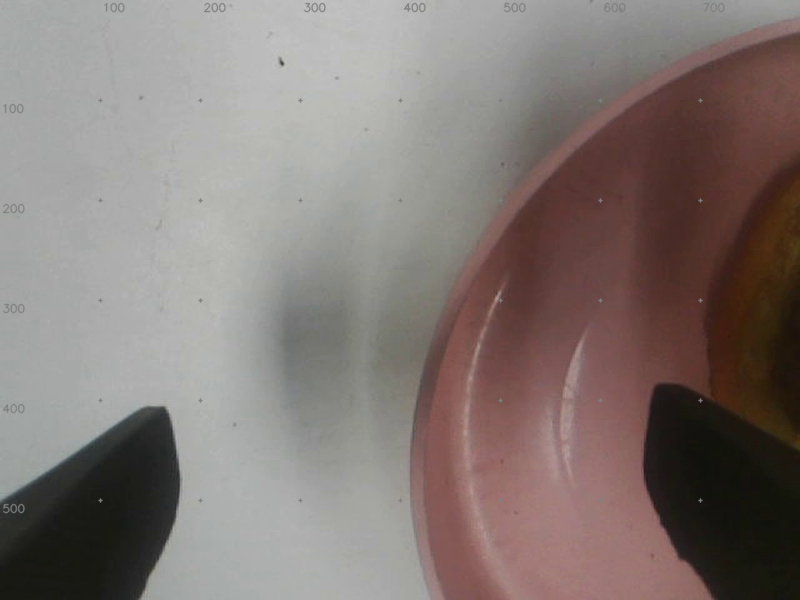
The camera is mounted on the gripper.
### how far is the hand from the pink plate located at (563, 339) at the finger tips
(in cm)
7.2cm

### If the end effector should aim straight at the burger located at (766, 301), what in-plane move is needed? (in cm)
10.2cm right; 0.4cm up

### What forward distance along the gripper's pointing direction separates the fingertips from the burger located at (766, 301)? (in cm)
5.7cm

